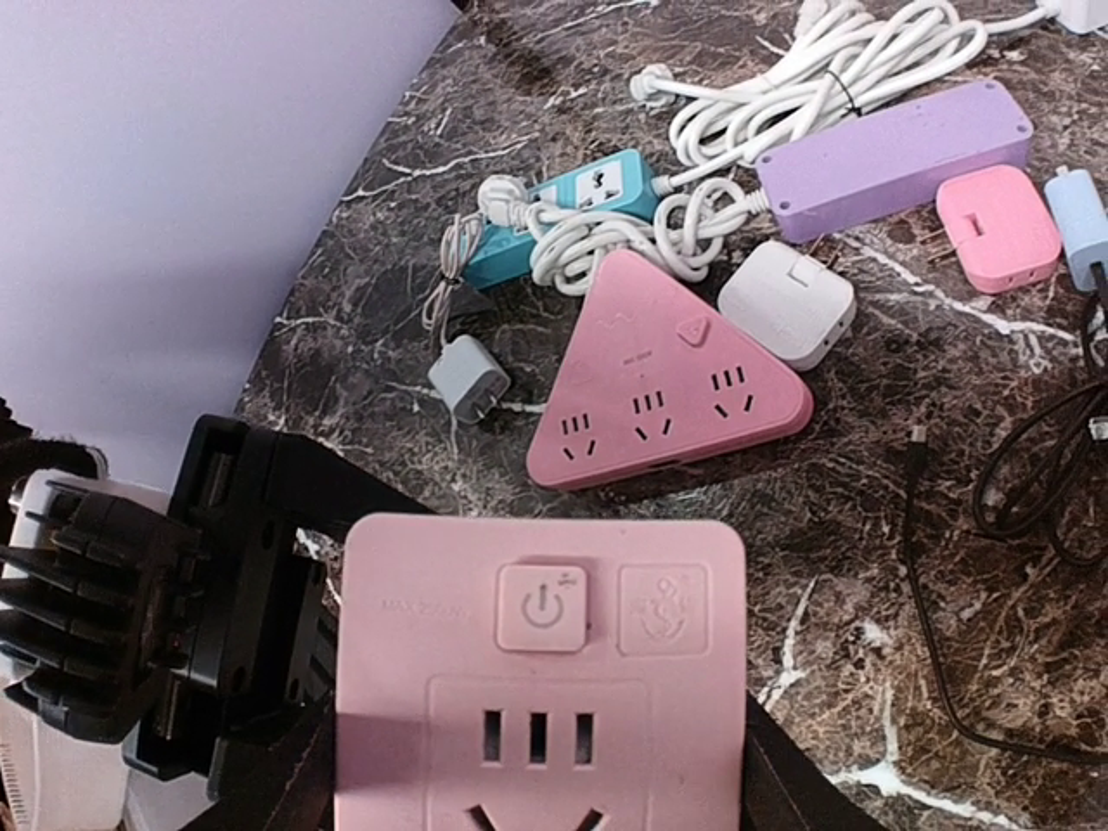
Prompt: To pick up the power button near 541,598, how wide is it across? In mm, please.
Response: 12 mm

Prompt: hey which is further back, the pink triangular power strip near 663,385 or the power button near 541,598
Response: the pink triangular power strip

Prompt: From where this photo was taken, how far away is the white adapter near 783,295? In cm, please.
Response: 28.3 cm

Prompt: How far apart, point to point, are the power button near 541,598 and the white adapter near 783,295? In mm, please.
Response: 256 mm

